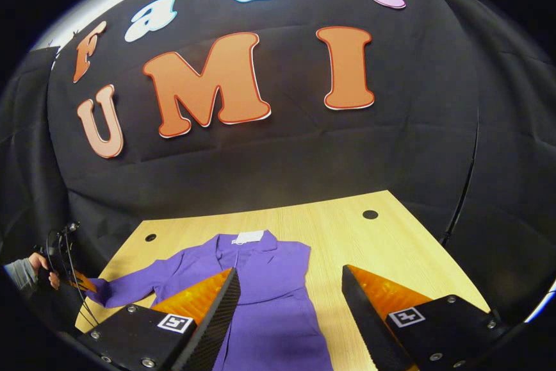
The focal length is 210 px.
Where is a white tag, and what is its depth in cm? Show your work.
Pixel: (249, 237)
Endpoints: (233, 239), (264, 234)
Apparent size = √((264 - 233)² + (239 - 234)²) = 31 px
True size ≈ 9.8 cm
Depth = focal length · true size / apparent size = 210 · 9.8 / 31 = 66.4 cm
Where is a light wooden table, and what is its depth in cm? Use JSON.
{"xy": [384, 248], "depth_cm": 48.5}
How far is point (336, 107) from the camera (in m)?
0.53
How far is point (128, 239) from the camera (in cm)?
65.7
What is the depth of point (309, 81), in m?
0.48
